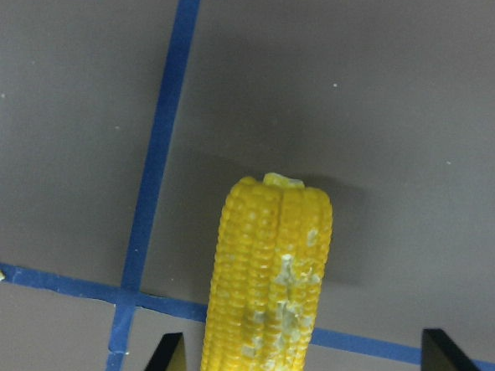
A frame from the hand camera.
Q1. Looking at the wrist feed, should the fingers be moved up or down to point at the corn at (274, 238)? Tell me briefly.
A1. Shift up, then it points at the corn.

